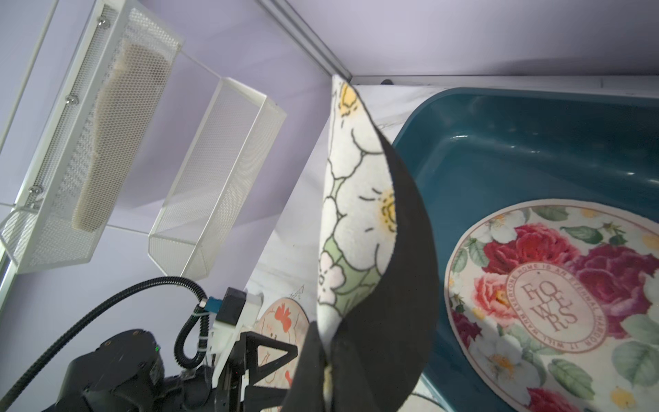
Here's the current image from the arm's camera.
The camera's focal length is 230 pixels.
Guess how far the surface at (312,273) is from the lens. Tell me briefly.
The camera sees the surface at (312,273) at a depth of 43.0 cm.
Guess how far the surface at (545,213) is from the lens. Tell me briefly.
The camera sees the surface at (545,213) at a depth of 22.5 cm.
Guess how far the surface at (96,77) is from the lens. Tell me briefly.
The camera sees the surface at (96,77) at a depth of 24.7 cm.
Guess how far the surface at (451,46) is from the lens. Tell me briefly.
The camera sees the surface at (451,46) at a depth of 32.8 cm.
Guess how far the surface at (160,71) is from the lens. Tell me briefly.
The camera sees the surface at (160,71) at a depth of 29.9 cm.
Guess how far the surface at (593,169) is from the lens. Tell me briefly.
The camera sees the surface at (593,169) at a depth of 21.4 cm.
